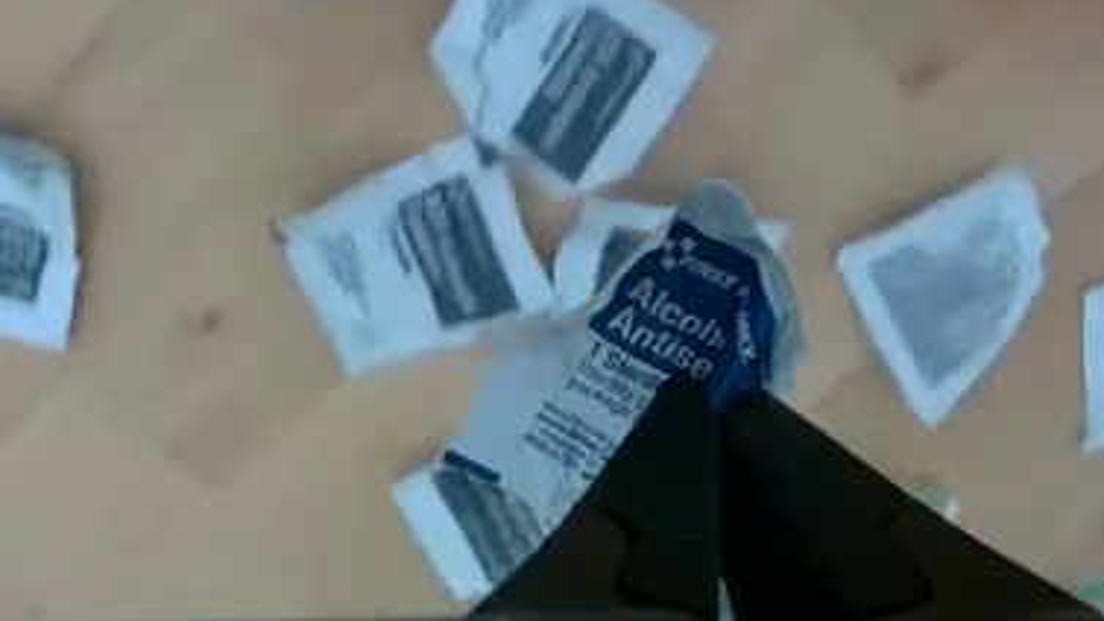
Query: How far from the camera would you say the white alcohol pad packet located at (411,256) is?
1. 8.7 inches
2. 18.5 inches
Result: 1
Query: Would you say the white alcohol pad packet located at (411,256) is wider than 3 inches?
1. No
2. Yes
Result: 1
